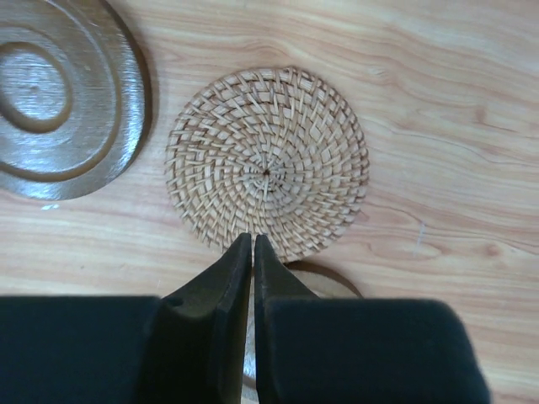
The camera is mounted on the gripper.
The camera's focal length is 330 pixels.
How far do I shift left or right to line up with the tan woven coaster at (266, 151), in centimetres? 0.6 right
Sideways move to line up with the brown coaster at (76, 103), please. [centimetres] 8.5 left
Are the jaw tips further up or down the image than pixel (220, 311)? up
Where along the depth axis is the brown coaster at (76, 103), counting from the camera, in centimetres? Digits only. 15.5
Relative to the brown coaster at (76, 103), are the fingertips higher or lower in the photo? lower
